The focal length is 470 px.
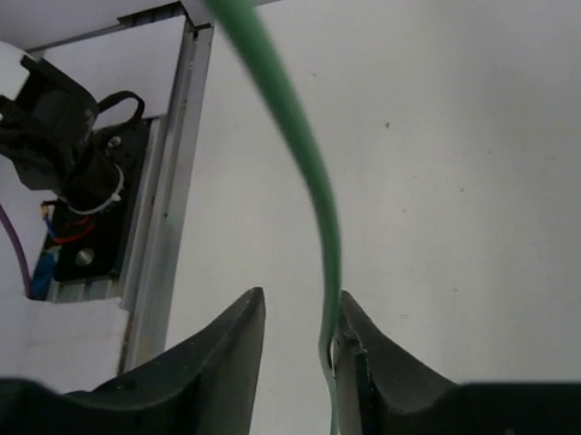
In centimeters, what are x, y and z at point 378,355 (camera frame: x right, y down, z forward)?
(1.7, 2.7, 9.0)

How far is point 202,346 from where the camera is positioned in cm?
9.6

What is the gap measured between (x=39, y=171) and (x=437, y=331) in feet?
1.192

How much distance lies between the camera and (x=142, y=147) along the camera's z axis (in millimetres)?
542

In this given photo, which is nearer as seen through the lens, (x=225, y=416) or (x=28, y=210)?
(x=225, y=416)

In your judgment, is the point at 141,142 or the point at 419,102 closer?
the point at 419,102

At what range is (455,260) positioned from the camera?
368mm

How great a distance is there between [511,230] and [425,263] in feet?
0.245

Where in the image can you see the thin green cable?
(294, 135)

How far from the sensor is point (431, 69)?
0.491 m

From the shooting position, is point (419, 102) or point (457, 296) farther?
point (419, 102)

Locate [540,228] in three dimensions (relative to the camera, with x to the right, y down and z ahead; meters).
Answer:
(0.199, 0.009, 0.362)

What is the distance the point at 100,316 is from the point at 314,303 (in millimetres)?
203

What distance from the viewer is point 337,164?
45.8cm

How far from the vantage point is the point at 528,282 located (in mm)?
341

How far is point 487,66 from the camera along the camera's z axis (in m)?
0.471

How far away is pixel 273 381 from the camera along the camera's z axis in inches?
14.06

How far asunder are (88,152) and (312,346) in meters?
0.279
